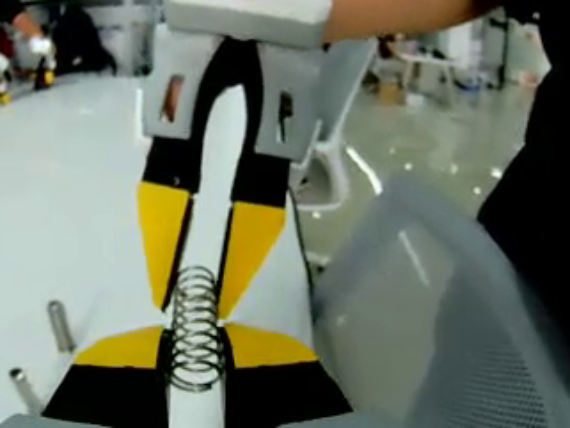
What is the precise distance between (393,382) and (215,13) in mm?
300

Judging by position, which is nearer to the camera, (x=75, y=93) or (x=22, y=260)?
(x=22, y=260)

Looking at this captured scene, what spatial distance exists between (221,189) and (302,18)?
49.3 centimetres

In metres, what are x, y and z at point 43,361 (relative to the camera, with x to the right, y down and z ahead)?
(-0.201, 0.143, 0.269)

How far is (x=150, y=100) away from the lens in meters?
0.149

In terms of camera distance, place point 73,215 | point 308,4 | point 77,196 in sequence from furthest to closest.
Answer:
1. point 77,196
2. point 73,215
3. point 308,4

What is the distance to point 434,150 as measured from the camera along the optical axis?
3.259 meters

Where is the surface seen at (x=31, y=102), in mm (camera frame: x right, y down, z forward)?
(-867, -373, 1043)

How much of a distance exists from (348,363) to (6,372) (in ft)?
1.009

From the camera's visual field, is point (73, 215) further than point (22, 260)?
Yes

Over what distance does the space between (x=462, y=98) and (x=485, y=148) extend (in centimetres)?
214.5

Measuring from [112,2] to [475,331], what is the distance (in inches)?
104.66

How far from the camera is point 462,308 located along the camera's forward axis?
261 millimetres

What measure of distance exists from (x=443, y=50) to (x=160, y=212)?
5.857 metres

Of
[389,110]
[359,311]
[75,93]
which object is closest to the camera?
[359,311]

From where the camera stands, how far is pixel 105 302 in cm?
35.4

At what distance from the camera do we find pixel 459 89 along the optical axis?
511.2cm

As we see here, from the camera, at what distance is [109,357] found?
8.1cm

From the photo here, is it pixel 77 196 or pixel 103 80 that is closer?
pixel 77 196

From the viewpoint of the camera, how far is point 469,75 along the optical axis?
4.959m

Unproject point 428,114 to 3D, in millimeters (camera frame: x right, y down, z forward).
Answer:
(1824, -1118, 4312)

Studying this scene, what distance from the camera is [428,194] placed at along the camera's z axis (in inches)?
12.85

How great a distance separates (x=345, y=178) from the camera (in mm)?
1222
